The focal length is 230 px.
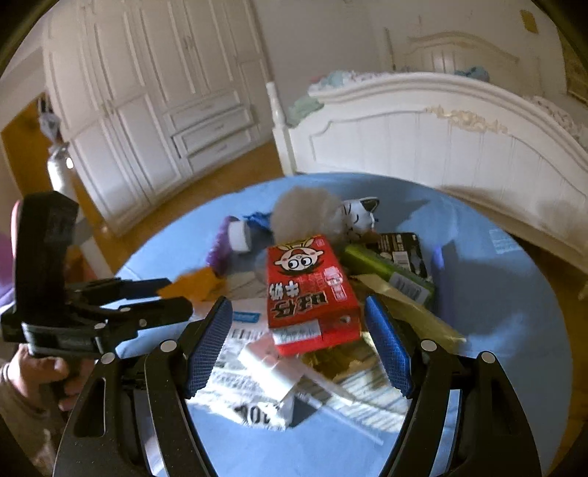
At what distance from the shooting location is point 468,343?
0.127m

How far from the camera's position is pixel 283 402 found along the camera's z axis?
118mm

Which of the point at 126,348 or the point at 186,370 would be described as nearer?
the point at 186,370

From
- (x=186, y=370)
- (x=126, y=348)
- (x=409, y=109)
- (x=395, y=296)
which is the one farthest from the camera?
(x=409, y=109)

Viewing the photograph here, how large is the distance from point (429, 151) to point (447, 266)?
0.786m

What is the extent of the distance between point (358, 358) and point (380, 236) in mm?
128

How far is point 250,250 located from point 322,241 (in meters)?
0.107

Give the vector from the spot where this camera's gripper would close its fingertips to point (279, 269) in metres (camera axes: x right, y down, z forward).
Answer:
(-0.013, -0.019, 0.026)

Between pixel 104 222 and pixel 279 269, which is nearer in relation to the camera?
pixel 279 269

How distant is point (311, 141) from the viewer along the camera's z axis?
3.631 feet

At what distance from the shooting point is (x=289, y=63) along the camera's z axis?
206.6cm

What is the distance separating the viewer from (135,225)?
5.491 ft

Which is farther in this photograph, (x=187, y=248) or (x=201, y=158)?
(x=201, y=158)

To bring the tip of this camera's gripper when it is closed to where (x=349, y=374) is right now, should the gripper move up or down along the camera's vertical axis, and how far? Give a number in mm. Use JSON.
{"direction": "down", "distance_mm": 56}

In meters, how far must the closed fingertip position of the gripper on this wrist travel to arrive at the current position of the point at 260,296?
0.087

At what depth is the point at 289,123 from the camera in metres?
1.114

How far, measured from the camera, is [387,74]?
0.653 metres

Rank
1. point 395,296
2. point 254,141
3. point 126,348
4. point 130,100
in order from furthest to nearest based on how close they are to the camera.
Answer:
point 254,141 > point 130,100 > point 126,348 > point 395,296

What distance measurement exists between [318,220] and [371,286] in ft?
0.233

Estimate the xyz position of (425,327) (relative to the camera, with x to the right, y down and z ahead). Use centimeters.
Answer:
(8.5, 5.5, 12.5)

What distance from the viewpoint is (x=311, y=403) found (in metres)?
0.130

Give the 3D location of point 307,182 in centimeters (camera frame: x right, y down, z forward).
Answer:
(1.7, -9.2, 33.5)

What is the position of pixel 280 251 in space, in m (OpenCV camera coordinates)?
(-0.012, 0.006, 0.173)

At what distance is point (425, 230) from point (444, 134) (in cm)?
71.9

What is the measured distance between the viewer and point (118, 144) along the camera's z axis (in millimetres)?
1305

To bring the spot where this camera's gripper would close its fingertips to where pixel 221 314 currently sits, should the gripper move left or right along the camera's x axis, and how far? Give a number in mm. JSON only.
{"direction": "left", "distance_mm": 35}

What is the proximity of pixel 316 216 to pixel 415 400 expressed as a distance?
16.0 centimetres
